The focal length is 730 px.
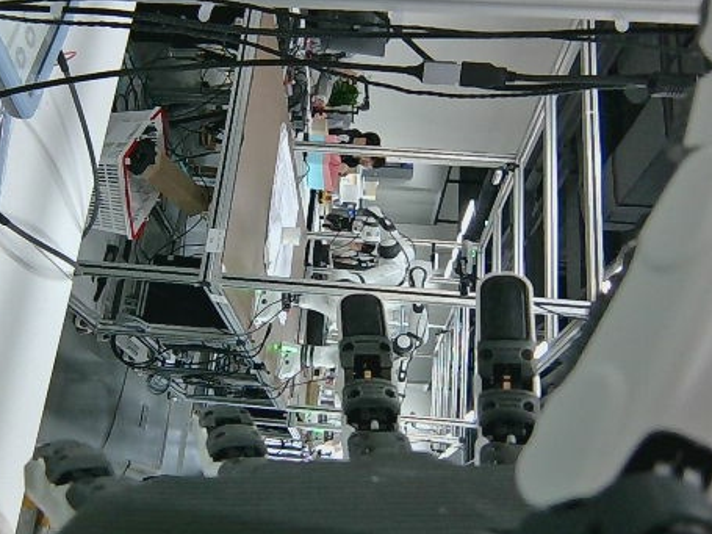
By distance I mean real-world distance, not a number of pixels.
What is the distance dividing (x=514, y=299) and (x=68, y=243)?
0.98m

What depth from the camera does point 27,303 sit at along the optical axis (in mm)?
972

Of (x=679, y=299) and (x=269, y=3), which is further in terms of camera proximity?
(x=269, y=3)

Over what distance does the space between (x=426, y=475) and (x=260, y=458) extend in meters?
0.09

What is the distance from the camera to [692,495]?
0.241 feet

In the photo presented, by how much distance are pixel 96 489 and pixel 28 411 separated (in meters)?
0.94

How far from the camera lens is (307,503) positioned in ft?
0.30

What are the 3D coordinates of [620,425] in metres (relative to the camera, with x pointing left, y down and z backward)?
(-0.028, 0.017, -0.079)

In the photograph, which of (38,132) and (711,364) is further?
(38,132)

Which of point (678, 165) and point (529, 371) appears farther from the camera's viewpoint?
point (529, 371)

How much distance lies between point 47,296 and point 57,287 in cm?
3.2

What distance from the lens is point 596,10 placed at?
48.2cm

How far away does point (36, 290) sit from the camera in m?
1.00

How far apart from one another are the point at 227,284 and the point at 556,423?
7.005 feet

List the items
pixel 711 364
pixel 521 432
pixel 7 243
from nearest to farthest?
pixel 711 364 < pixel 521 432 < pixel 7 243

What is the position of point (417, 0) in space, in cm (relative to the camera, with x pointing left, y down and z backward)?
(-4.0, -17.5, -48.0)

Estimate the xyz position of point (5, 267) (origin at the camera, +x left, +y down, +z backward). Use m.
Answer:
(0.452, 0.000, -0.906)

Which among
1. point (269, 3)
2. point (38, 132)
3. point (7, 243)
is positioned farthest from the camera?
point (38, 132)

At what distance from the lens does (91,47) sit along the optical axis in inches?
42.78

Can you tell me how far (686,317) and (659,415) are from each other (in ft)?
0.04

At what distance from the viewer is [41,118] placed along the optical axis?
0.98 m

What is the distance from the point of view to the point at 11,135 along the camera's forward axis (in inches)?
35.64

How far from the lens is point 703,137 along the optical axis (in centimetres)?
8.4
